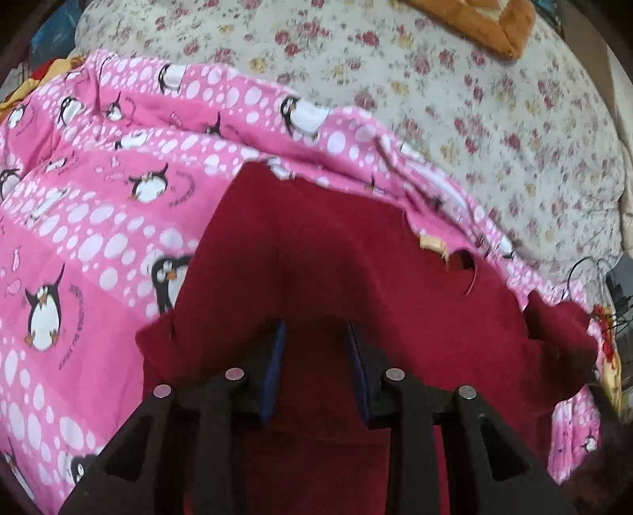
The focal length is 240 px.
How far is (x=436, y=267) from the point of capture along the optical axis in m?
0.21

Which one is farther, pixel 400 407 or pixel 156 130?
pixel 156 130

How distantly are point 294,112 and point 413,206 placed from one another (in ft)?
0.55

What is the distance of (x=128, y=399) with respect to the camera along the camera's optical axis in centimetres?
7.8

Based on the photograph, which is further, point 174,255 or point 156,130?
point 156,130

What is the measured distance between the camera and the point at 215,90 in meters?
0.21

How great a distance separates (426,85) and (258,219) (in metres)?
0.28

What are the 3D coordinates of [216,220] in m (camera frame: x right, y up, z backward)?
(-0.061, 0.028, -0.139)

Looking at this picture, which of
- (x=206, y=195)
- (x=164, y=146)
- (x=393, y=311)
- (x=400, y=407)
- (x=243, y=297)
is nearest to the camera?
(x=400, y=407)

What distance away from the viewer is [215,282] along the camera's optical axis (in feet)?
0.39

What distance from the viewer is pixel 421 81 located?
22.5 centimetres

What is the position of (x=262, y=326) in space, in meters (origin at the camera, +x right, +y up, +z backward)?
(-0.027, -0.030, -0.117)

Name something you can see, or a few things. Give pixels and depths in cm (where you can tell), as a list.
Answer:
- yellow label (433, 245): 23.4 cm
- pink penguin-print sheet (91, 205)
- dark red small garment (324, 252)
- floral bedspread (454, 99): 23.1 cm

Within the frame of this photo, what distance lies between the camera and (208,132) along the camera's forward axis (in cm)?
23.3

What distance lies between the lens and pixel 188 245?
0.15 meters

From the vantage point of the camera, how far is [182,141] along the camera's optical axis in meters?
0.21

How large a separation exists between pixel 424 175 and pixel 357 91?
0.13 meters

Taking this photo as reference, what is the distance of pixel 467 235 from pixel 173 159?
34.5 cm
